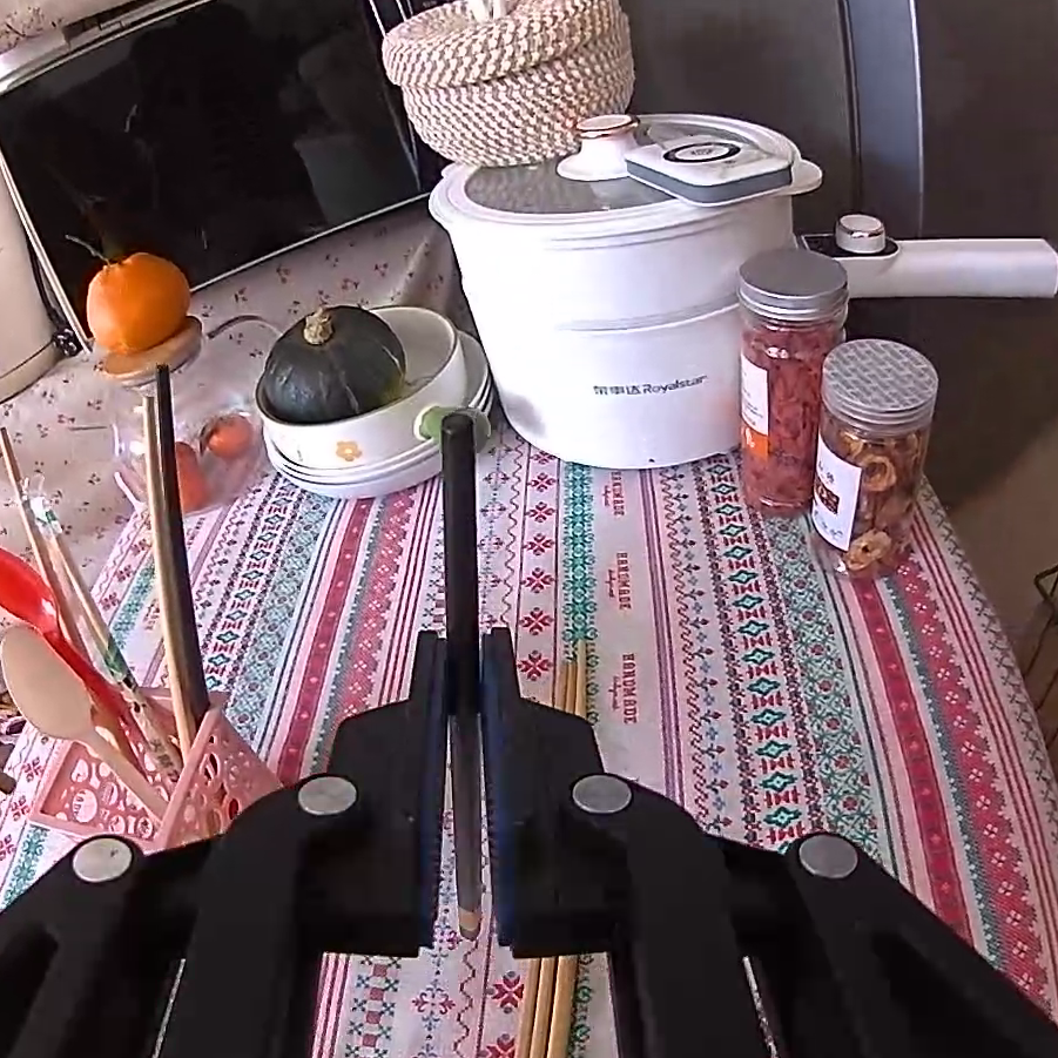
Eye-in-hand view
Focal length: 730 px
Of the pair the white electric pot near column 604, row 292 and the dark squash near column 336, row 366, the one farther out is the dark squash.
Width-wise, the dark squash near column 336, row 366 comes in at 96 millimeters.
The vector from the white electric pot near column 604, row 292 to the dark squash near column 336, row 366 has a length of 188 millimeters.
